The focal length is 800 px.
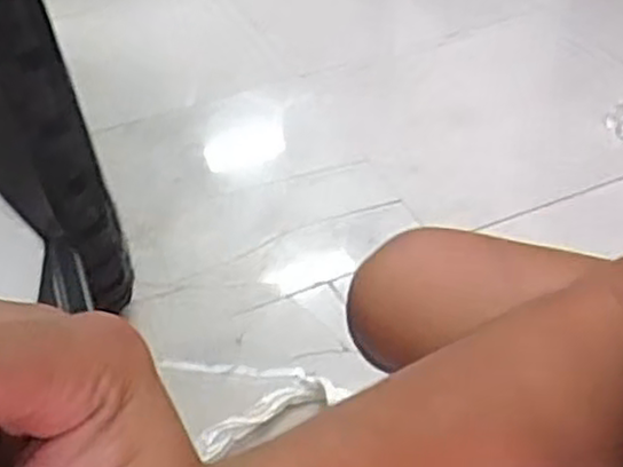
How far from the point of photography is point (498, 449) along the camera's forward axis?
0.299 meters

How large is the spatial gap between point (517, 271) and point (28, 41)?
481 millimetres

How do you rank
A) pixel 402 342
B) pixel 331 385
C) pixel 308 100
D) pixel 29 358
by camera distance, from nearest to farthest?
pixel 29 358
pixel 402 342
pixel 331 385
pixel 308 100

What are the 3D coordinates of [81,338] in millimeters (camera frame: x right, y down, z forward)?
(-51, 24, 183)

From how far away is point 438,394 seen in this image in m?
0.299

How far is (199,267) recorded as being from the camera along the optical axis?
1.382m

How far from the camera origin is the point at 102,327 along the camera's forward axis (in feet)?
0.623

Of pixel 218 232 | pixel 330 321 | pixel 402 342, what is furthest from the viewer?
pixel 218 232

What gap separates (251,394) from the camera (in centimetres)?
105.4

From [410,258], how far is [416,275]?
0.013 meters

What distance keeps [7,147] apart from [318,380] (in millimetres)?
497

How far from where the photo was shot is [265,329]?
3.829 feet

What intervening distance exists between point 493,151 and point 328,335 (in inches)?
23.45

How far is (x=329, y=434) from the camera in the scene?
10.90 inches

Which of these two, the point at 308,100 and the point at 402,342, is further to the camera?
the point at 308,100

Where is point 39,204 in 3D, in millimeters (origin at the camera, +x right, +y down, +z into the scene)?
(-244, -26, 735)

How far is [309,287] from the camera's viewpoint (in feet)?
4.006

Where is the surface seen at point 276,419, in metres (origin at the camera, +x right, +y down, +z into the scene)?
(-0.044, 0.234, 1.013)

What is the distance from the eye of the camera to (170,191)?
4.653ft

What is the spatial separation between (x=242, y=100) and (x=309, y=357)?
738 millimetres

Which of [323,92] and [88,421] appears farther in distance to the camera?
[323,92]

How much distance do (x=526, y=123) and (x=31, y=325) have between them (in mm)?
1492
